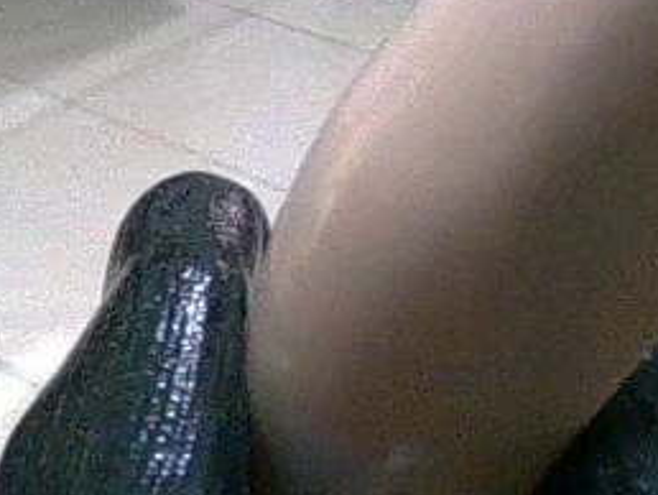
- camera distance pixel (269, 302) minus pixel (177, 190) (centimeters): -3.1
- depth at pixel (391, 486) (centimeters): 6.4
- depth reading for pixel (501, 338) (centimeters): 5.8
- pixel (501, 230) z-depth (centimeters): 5.5
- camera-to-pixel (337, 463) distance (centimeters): 6.4
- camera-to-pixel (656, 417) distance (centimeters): 6.3
